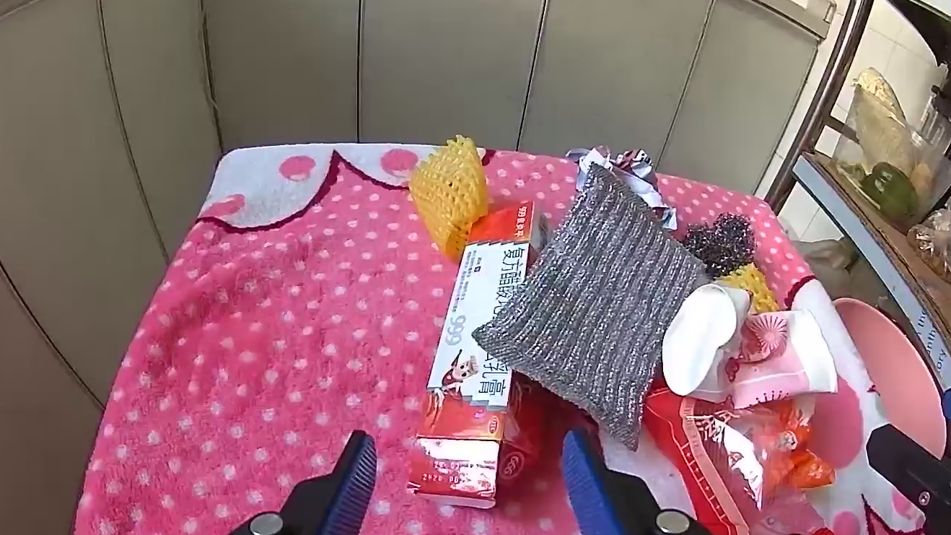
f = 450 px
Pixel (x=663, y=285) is 2 inches above the work surface.
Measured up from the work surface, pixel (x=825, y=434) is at 0 inches.
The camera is 7 inches above the work surface.
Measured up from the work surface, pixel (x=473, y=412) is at 1 inch.
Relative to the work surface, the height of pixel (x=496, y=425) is 1 inch.
